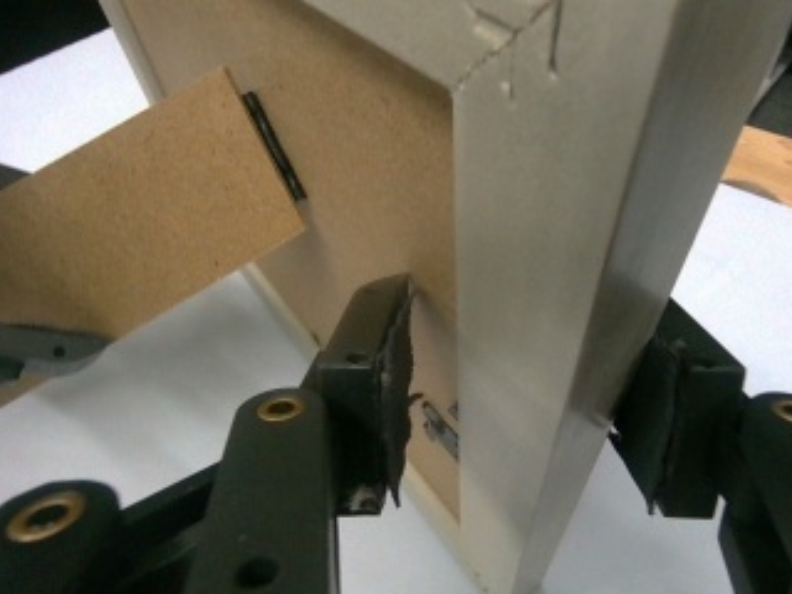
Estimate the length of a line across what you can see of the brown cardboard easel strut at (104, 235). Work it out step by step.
True span ≈ 5.2 cm
Edge pixels: (62, 160), (151, 317)
Apparent span = √((151 - 62)² + (317 - 160)²) = 180 px
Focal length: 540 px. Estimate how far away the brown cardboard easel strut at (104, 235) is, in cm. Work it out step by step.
Depth = focal length × true span / apparent span = 540 × 5.2 / 180 = 15.6 cm
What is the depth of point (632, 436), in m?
0.086
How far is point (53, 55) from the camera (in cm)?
46.1
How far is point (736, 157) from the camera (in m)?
0.350
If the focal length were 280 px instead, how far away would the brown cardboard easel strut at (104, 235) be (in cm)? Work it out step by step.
Depth = focal length × true span / apparent span = 280 × 5.2 / 180 = 8.1 cm
